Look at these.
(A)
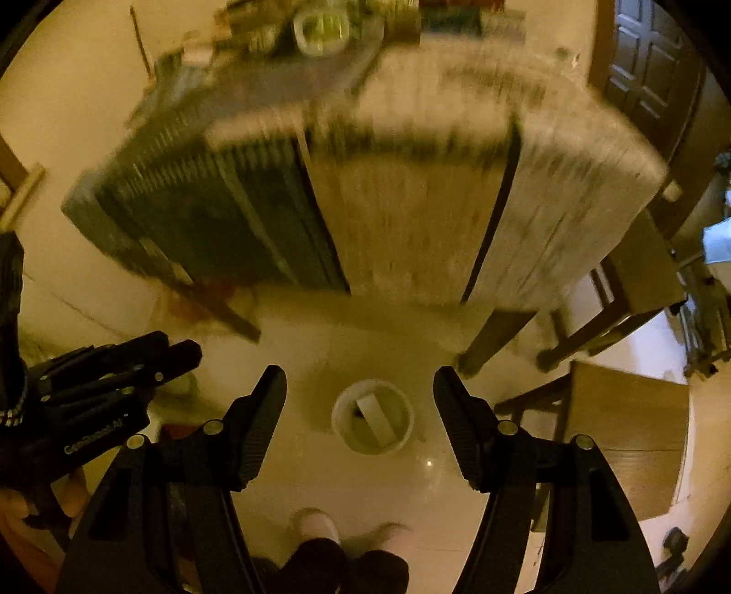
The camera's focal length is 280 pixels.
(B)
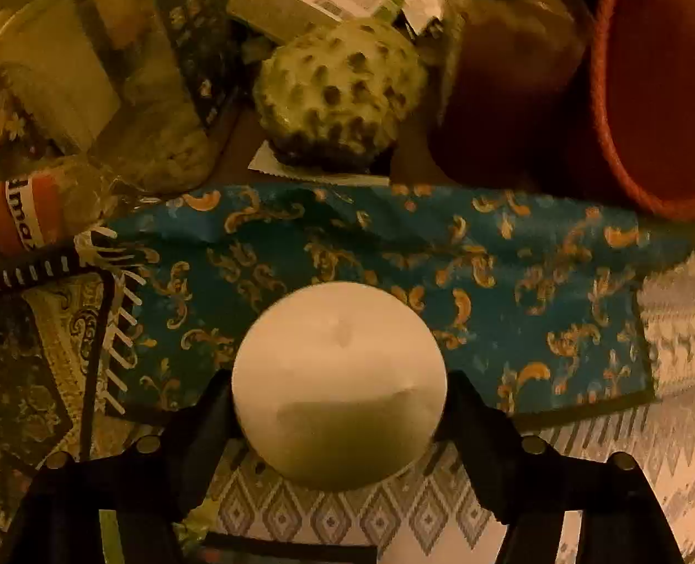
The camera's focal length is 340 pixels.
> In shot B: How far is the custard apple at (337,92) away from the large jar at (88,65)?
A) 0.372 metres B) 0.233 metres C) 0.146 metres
C
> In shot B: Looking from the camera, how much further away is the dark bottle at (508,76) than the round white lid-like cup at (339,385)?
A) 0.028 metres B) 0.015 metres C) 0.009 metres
A
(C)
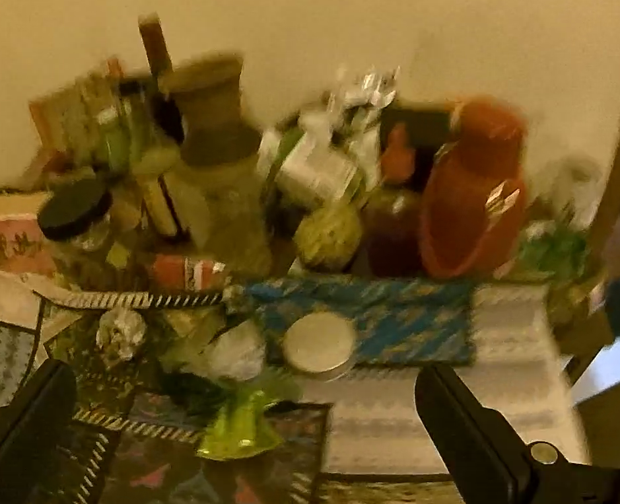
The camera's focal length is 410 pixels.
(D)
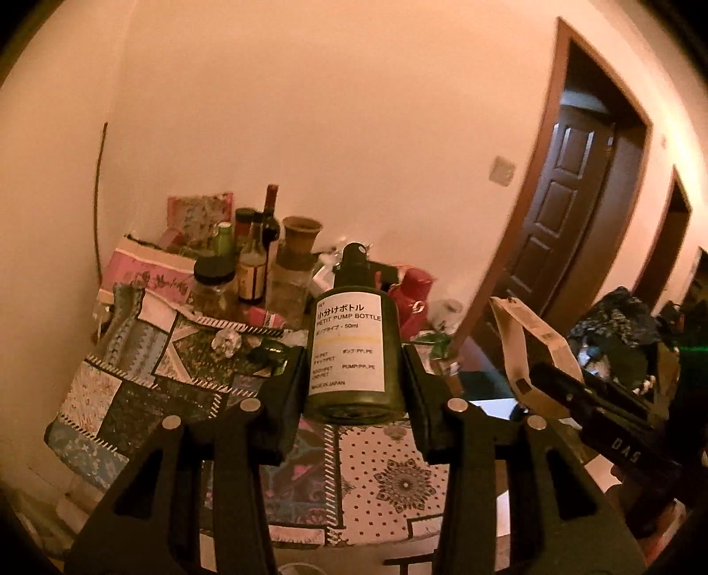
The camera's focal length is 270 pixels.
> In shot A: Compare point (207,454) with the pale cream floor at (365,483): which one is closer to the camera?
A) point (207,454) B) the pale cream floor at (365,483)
A
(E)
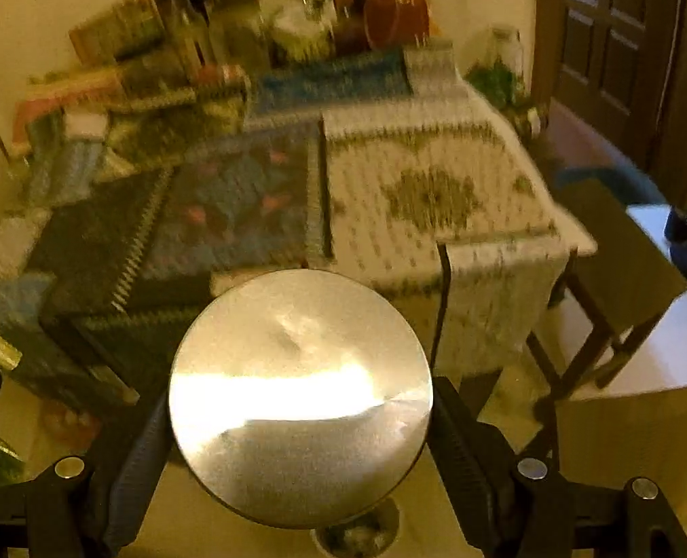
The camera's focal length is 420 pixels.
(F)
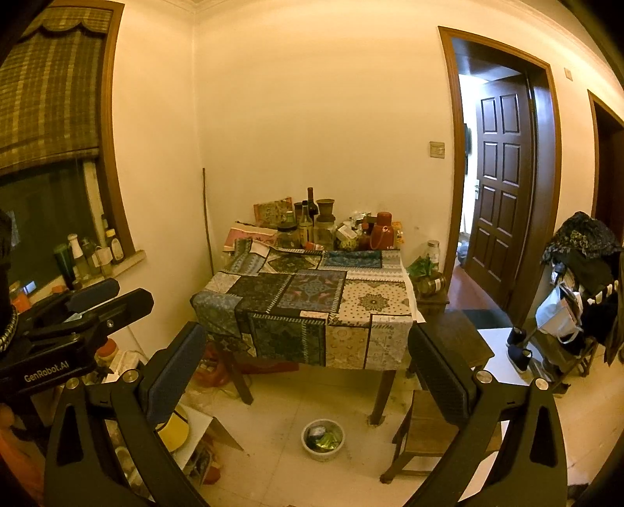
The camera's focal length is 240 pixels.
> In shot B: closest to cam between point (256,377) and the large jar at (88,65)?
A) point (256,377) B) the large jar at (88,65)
A
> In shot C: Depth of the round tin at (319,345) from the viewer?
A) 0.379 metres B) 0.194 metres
A
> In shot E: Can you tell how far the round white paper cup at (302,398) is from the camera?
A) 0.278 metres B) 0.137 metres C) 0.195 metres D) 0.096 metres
D
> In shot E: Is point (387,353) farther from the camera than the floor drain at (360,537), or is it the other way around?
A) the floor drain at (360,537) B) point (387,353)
A
